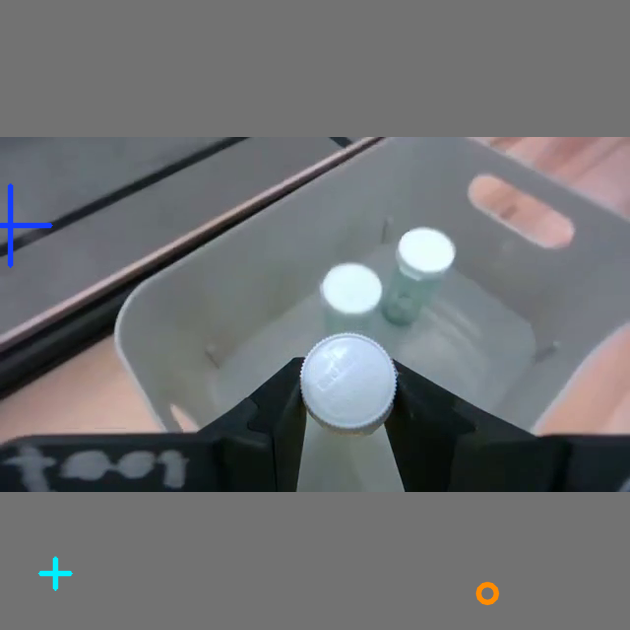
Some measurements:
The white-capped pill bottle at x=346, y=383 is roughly 27 millimetres across.
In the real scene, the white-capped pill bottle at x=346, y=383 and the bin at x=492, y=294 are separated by 165 millimetres, point to point.
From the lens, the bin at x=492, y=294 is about 208 millimetres away.
